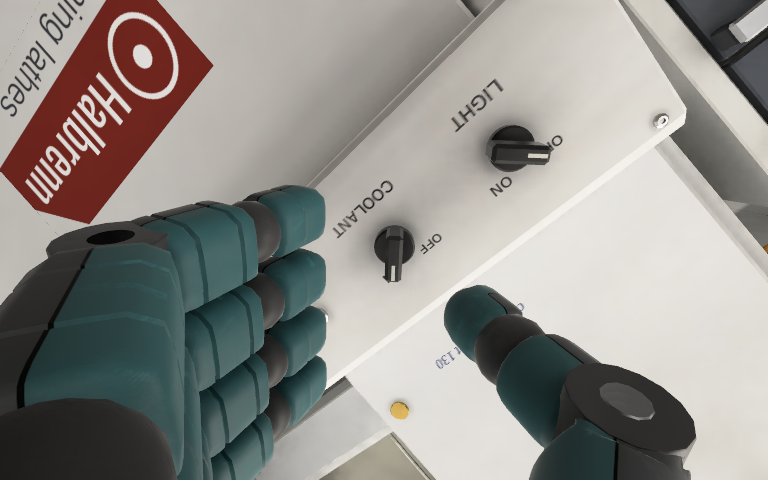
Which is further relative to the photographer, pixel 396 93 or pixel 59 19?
pixel 59 19

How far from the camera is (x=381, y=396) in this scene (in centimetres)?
43.8

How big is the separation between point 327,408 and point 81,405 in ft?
1.78

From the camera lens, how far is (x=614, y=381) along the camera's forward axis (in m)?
0.11

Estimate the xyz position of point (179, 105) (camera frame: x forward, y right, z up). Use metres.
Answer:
(0.353, -0.193, 0.127)

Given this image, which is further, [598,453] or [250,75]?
[250,75]

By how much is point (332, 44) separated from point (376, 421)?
0.47 metres

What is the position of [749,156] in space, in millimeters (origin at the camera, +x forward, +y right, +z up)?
(362, 355, 81)

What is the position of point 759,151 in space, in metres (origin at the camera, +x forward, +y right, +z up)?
(0.355, 0.357, 0.084)

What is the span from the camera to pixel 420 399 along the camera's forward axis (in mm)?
429

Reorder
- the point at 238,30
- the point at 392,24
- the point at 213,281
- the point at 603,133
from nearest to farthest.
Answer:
the point at 213,281 → the point at 603,133 → the point at 392,24 → the point at 238,30

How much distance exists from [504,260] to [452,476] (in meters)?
0.27

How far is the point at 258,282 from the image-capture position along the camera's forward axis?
0.446ft

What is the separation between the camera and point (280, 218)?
13.1 cm

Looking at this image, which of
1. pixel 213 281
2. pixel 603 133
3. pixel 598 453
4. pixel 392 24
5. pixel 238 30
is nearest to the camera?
pixel 598 453

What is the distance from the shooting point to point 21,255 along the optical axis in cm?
43.4

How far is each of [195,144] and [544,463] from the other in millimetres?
376

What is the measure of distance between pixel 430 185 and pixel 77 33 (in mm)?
386

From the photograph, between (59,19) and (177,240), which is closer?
(177,240)

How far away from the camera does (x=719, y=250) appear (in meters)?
0.34

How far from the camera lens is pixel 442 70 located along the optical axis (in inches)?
8.17

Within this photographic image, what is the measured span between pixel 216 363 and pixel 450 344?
1.068 feet

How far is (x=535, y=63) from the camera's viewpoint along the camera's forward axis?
20.1 centimetres
